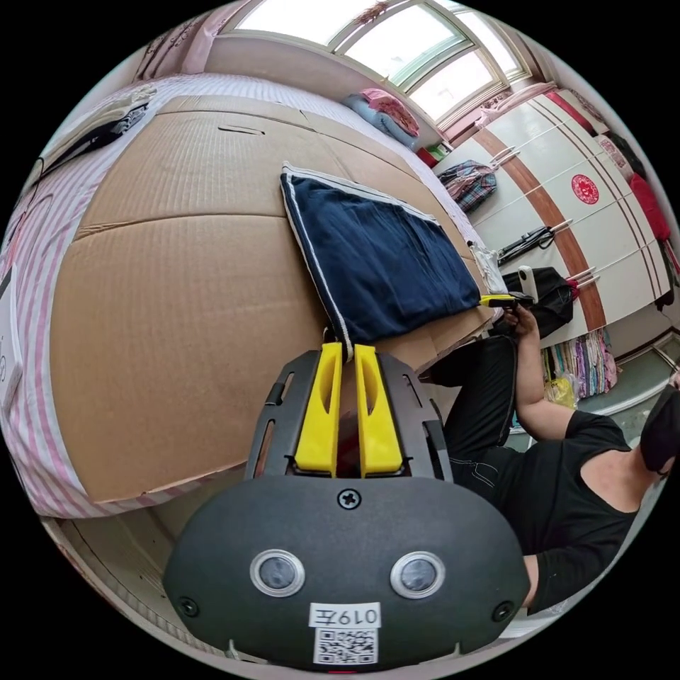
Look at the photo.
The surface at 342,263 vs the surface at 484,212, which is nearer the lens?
The surface at 342,263
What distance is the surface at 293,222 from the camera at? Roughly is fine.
Approx. 27 cm
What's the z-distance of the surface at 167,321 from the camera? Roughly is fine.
Approx. 16 cm
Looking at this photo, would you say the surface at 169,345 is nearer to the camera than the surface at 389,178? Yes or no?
Yes
